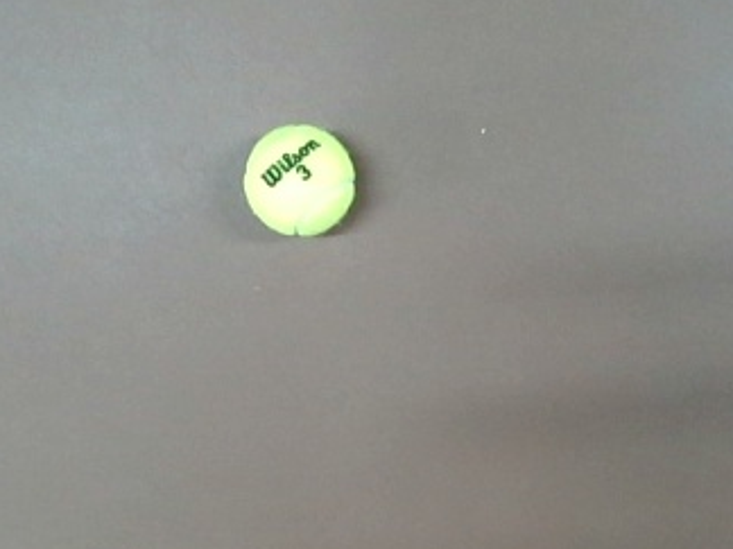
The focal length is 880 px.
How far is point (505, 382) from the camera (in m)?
0.61
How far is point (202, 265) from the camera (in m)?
0.60
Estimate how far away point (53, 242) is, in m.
0.59
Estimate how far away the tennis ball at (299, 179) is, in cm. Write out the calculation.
Physical size ≈ 6.7 cm
Edge pixels: (299, 125), (299, 236)
Size in pixels = 236 - 125 = 111 px
Distance from the camera = focal length × physical size / size in pixels = 880 × 6.7 / 111 = 53.1 cm
